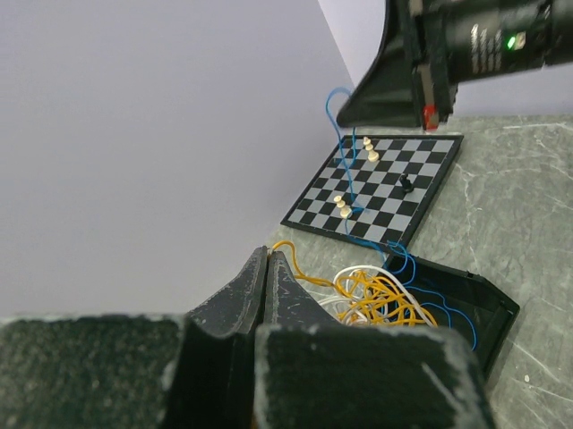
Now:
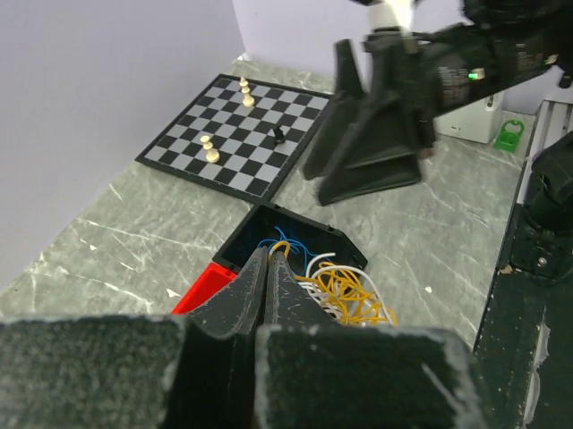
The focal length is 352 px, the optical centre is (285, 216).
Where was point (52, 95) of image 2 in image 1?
[218, 183]
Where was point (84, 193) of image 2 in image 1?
[244, 256]
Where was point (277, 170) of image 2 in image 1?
[409, 218]
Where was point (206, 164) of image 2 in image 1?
[341, 220]
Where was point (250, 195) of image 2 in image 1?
[385, 245]
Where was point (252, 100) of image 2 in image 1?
[376, 155]
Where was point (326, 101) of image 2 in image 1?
[451, 142]
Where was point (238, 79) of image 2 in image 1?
[361, 137]
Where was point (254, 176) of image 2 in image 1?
[387, 227]
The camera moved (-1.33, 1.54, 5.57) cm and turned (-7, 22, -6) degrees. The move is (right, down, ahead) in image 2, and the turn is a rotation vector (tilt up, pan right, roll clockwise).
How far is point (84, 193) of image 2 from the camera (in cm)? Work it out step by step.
Same point in image 1: (244, 256)
Lens distortion: small
Without the rotation = (244, 256) rotated by (7, -22, 6) degrees = (91, 202)
Disparity in y = 202 - 193 = 9 px, too small to triangulate
Estimated depth ≈ 67.7 cm
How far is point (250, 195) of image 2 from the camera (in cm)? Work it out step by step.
Same point in image 1: (385, 245)
Lens distortion: small
Without the rotation = (385, 245) rotated by (7, -22, 6) degrees = (246, 204)
Disparity in y = 204 - 195 = 9 px, too small to triangulate
Estimated depth ≈ 61.6 cm
